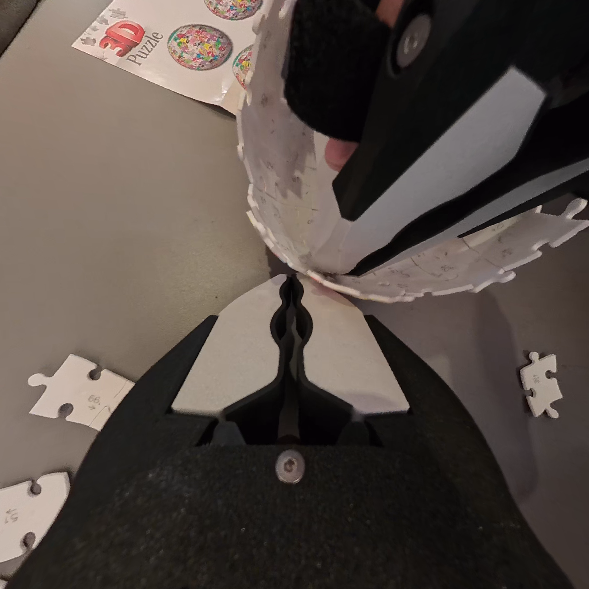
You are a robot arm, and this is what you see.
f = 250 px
the surface at x=46, y=128 or the surface at x=391, y=281 farther away - The surface at x=46, y=128.
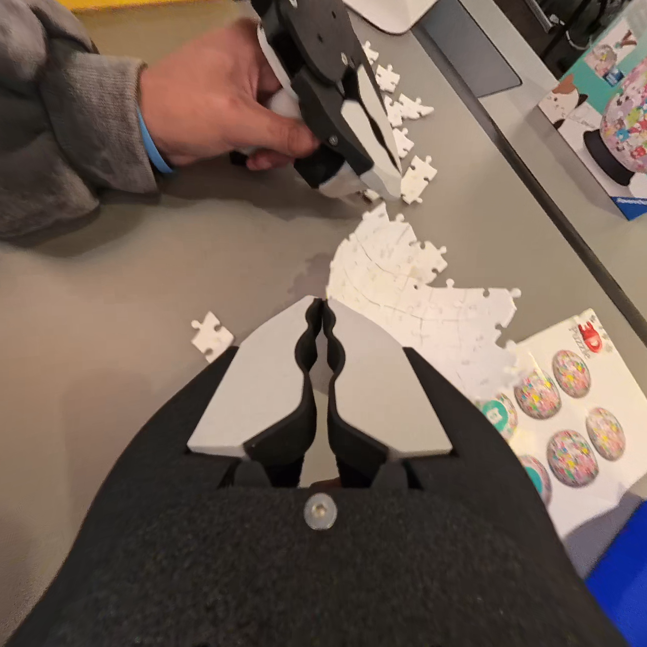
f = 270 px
the surface at x=374, y=406 or the surface at x=4, y=173 farther away - The surface at x=4, y=173.
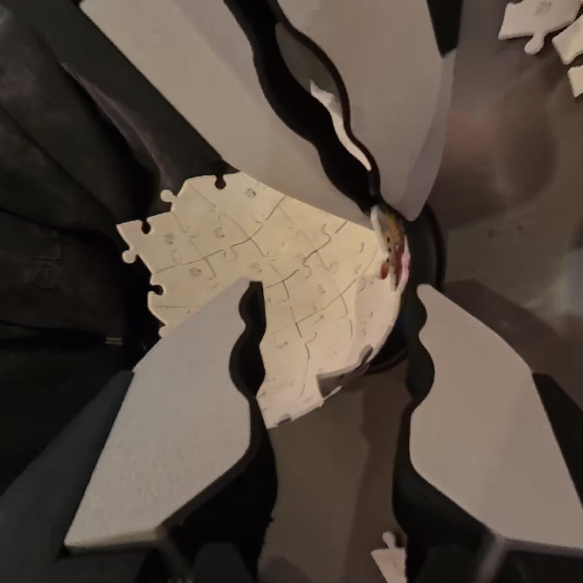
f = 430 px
the surface at x=256, y=2 or the surface at x=118, y=208 farther away - The surface at x=118, y=208.
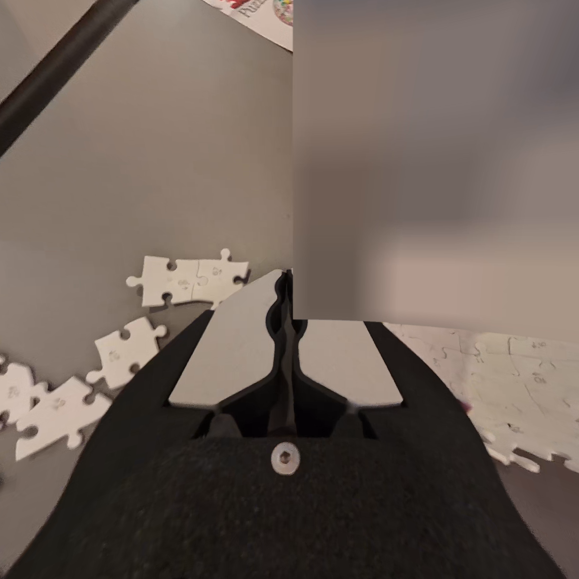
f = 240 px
the surface at x=84, y=346 or the surface at x=232, y=74 farther away - The surface at x=232, y=74.
